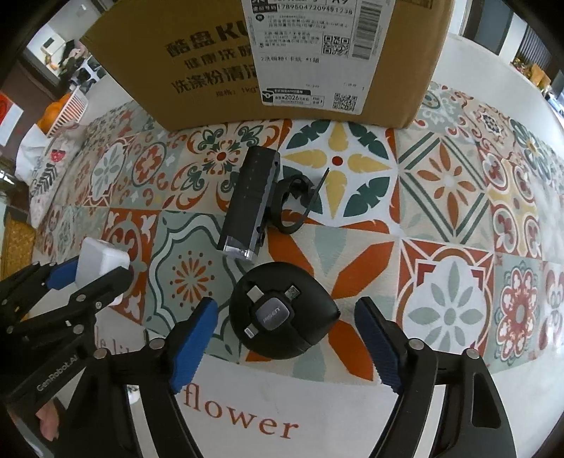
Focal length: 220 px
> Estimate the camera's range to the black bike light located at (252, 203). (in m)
That's 0.119 meters.
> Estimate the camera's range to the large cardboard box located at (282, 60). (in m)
That's 0.098 meters.
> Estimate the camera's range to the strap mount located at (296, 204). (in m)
That's 0.144 meters.
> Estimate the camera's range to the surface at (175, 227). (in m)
That's 0.157 meters.
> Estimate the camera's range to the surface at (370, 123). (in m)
That's 0.144 meters.
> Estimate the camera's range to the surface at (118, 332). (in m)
That's 0.148 meters.
